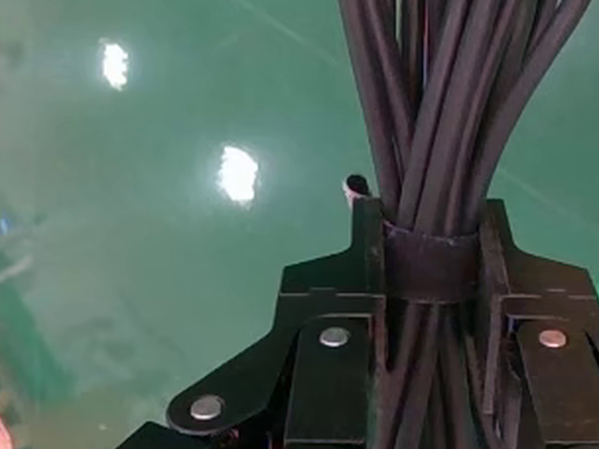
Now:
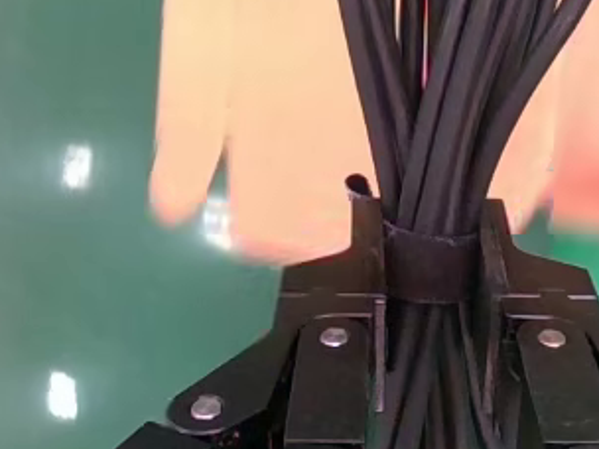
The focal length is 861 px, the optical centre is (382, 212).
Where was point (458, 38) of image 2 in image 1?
moved
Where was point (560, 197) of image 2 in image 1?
out of view
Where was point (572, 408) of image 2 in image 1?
on the gripper
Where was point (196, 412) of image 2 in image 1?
on the gripper
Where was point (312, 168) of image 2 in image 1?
out of view
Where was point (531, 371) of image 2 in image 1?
on the gripper
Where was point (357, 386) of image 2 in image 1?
on the gripper
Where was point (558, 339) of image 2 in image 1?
on the gripper
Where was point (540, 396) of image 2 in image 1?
on the gripper
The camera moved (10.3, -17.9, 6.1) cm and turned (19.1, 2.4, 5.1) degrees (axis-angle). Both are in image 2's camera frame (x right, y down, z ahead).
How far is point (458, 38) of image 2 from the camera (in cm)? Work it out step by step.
Match in image 1: it moved, so can't triangulate
Estimated depth ≈ 14.2 cm
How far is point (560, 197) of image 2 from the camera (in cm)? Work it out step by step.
Match in image 1: out of view, so can't triangulate
Estimated depth ≈ 31.1 cm
